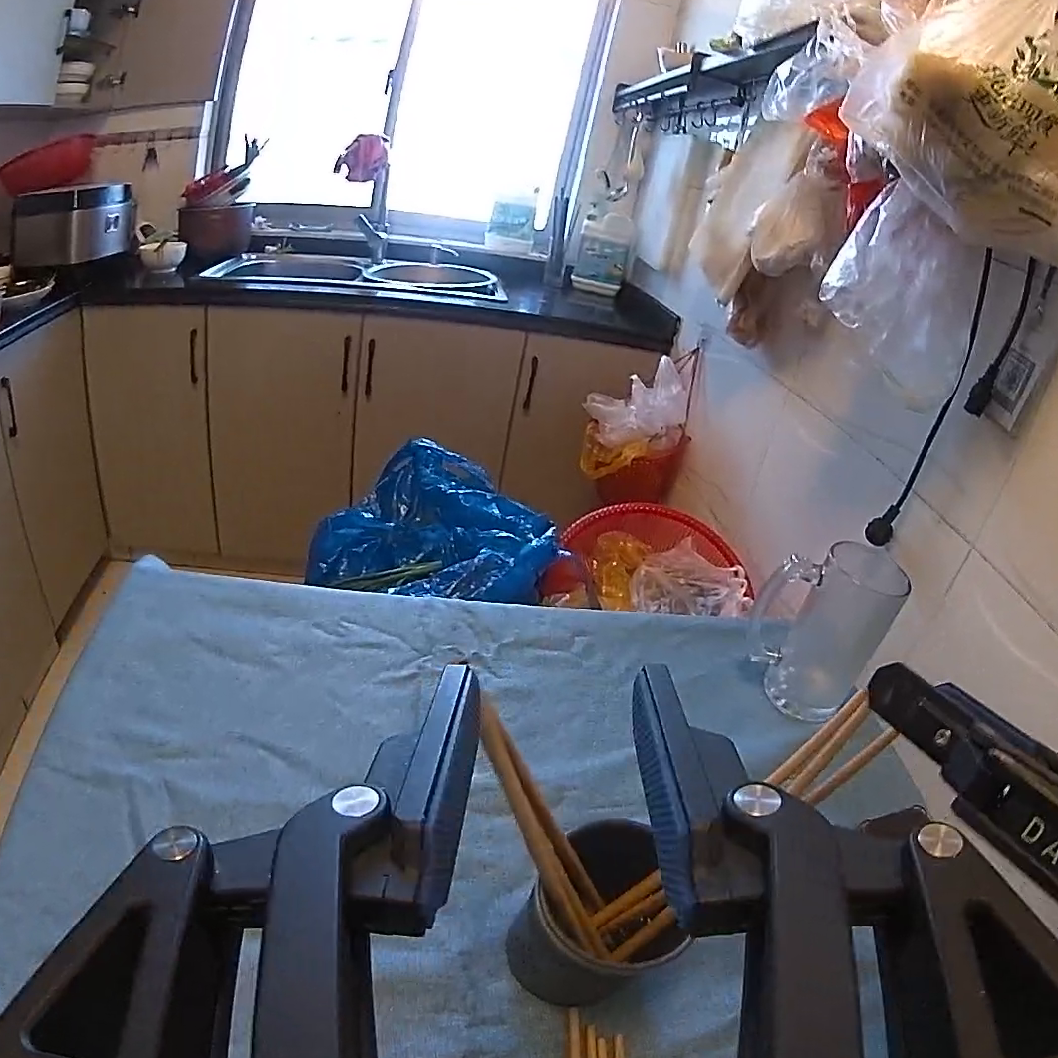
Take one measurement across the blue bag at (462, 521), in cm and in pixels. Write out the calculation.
True span ≈ 28.6 cm
Opposite edges: (346, 509), (555, 531)
Span in pixels = sqrt((555 - 346)^2 + (531 - 509)^2) = 210 px
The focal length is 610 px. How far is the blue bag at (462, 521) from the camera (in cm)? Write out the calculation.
Distance = focal length * true span / span in pixels = 610 * 28.6 / 210 = 83.1 cm
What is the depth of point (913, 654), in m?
0.631
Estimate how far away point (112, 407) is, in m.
1.198
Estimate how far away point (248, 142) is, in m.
1.255
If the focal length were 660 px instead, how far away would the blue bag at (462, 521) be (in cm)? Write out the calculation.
Distance = focal length * true span / span in pixels = 660 * 28.6 / 210 = 89.9 cm
